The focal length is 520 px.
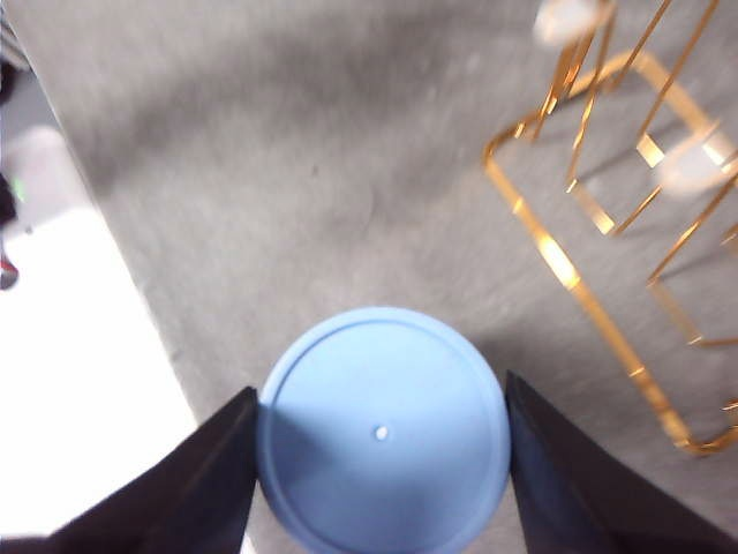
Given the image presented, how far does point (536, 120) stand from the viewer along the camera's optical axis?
357 millimetres

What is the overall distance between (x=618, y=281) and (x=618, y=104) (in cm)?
12.2

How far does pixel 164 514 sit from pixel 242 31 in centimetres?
42.0

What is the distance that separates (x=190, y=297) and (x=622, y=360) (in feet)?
0.934

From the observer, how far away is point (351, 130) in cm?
37.9

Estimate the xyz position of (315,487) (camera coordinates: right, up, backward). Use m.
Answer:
(-0.013, -0.043, -0.105)

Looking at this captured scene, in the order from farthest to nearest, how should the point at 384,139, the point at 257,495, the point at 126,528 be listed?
the point at 384,139
the point at 257,495
the point at 126,528

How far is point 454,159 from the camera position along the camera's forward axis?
0.361 metres

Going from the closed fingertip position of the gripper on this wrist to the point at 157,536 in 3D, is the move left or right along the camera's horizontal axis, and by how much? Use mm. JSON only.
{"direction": "left", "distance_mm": 30}

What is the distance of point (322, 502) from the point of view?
10.5 cm

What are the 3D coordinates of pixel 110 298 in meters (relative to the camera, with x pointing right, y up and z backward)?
(-0.193, -0.017, -0.376)

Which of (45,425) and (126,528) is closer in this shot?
(126,528)

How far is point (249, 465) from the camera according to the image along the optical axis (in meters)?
0.093

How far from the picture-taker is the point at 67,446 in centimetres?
35.3

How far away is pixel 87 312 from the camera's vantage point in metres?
0.376

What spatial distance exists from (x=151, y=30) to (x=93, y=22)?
0.057 meters

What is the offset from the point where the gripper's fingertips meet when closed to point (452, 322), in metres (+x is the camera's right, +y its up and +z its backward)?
(0.047, -0.001, -0.211)

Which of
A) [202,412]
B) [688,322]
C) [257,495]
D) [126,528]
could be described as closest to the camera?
[126,528]

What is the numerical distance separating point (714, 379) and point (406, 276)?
0.626 ft

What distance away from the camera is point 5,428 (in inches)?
14.31

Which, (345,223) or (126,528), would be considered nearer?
(126,528)

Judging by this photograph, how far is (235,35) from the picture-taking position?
1.365 ft

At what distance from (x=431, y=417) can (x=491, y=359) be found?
22.7cm

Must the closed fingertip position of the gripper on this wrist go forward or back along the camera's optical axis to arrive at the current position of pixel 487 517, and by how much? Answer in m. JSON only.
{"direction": "back", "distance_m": 0.022}

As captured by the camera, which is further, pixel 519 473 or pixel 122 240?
pixel 122 240

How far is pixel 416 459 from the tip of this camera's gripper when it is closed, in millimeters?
20

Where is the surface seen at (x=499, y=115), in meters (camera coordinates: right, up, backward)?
(0.085, 0.111, -0.363)
